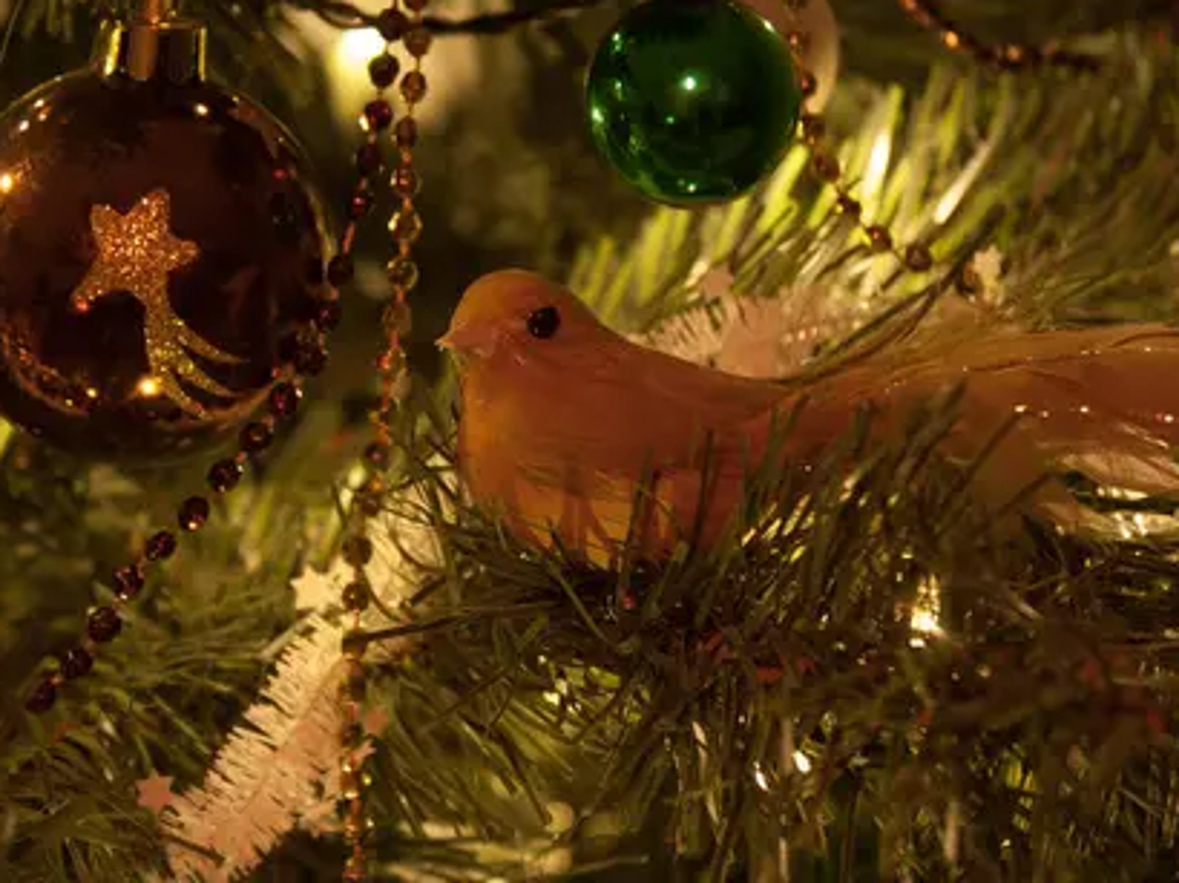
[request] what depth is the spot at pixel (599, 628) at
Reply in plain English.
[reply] Estimated at 0.394 m.
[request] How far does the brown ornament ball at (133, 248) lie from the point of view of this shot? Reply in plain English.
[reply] The brown ornament ball at (133, 248) sits about 0.429 m away.
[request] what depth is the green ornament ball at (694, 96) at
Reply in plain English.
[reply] Its depth is about 0.443 m.
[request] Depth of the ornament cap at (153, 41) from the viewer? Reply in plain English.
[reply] Estimated at 0.444 m.
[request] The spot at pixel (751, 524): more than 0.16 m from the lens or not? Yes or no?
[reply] yes
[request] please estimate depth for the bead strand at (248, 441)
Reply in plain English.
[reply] Depth: 0.459 m.
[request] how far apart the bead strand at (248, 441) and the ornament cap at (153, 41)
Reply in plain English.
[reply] It's about 0.067 m.
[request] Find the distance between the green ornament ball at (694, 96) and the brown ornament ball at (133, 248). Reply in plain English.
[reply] Somewhere around 0.090 m.
